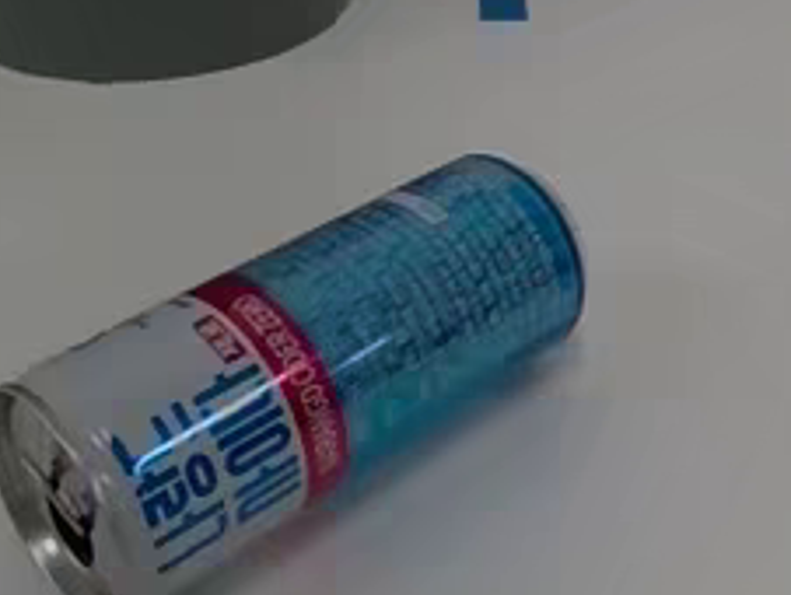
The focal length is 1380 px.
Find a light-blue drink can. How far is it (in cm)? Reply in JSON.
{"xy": [295, 386], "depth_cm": 27.6}
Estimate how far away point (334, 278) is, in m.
0.294
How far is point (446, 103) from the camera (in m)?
0.480
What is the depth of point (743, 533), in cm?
30.3
